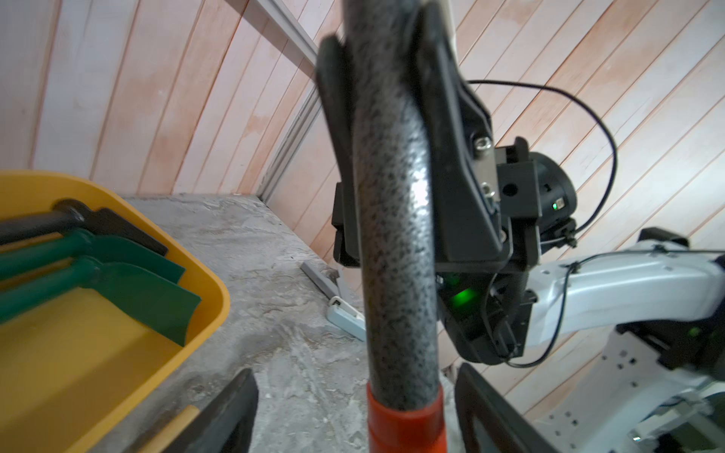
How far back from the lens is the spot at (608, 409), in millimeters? 305 mm
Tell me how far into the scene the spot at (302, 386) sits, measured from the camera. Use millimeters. 355 mm
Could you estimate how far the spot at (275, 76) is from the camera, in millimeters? 559 mm
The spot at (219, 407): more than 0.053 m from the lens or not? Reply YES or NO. YES
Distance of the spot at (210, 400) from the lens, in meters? 0.273 m
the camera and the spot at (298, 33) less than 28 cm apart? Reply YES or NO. NO
